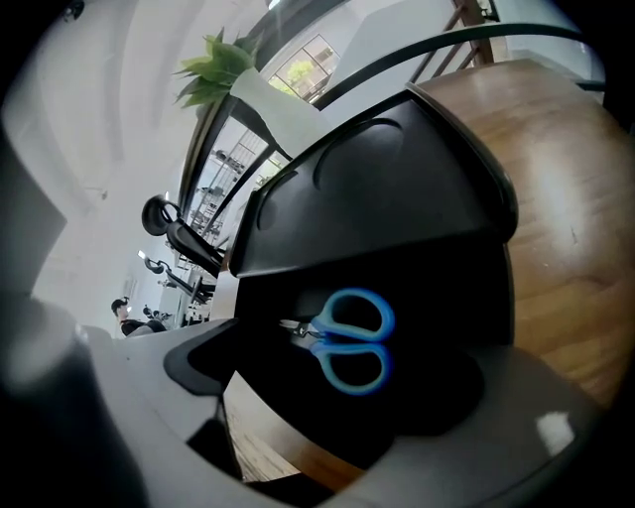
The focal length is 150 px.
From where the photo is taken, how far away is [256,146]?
5504 millimetres

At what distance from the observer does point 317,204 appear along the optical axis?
12.5 centimetres

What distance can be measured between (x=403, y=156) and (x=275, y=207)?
0.467 feet

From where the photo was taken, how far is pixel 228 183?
213.55 inches

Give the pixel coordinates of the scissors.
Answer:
(342, 342)

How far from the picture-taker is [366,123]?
11.3cm

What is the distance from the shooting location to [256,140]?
5.410 meters

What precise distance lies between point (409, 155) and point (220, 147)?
23.732 feet

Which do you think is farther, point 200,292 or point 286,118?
point 200,292

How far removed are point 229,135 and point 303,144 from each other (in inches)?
281.97

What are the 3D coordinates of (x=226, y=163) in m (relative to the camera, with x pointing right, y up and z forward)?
(-3.570, 3.622, 5.101)

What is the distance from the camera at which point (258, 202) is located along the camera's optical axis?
217mm

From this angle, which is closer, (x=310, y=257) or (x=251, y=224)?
(x=310, y=257)

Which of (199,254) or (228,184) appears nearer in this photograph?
(199,254)

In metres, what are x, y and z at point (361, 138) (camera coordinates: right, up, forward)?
(0.042, 0.102, 0.113)

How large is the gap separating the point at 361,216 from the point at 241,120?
47.7 cm

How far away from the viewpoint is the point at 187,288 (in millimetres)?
1106

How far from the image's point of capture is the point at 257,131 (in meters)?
0.352
